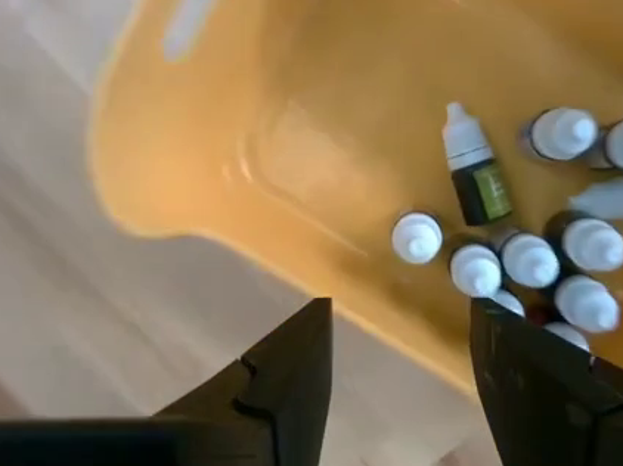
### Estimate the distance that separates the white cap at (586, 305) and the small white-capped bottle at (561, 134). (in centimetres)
approx. 6.0 cm

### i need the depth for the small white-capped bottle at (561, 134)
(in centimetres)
approx. 15.7 cm

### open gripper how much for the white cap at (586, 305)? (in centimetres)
approx. 2.3 cm

